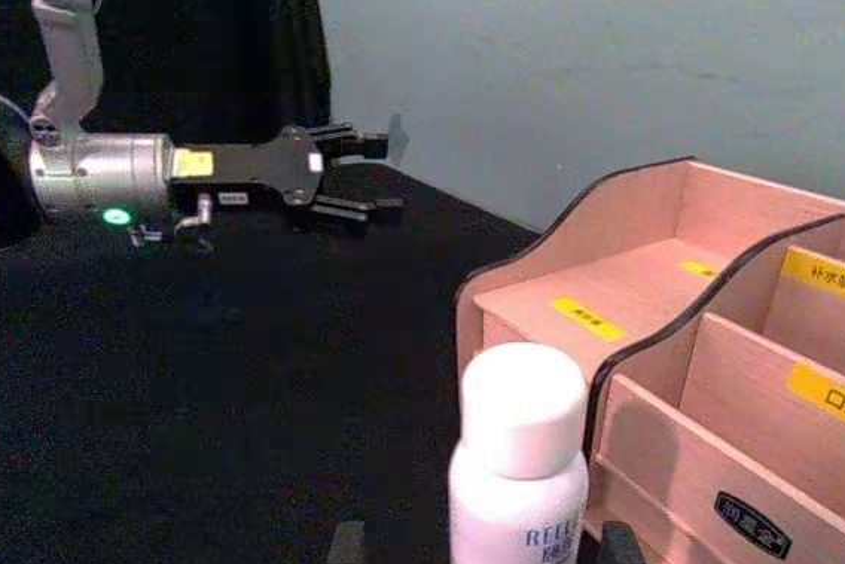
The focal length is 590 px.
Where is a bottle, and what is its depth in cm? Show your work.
Pixel: (519, 502)
Edge pixels: (448, 502), (585, 502)
Apparent span = 585 - 448 = 137 px
Actual span ≈ 4.2 cm
Depth = focal length * actual span / apparent span = 590 * 4.2 / 137 = 18.1 cm
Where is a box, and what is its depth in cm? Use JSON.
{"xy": [698, 399], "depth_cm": 29.4}
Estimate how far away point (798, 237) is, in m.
0.29
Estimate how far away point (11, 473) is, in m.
0.34
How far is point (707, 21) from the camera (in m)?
0.43
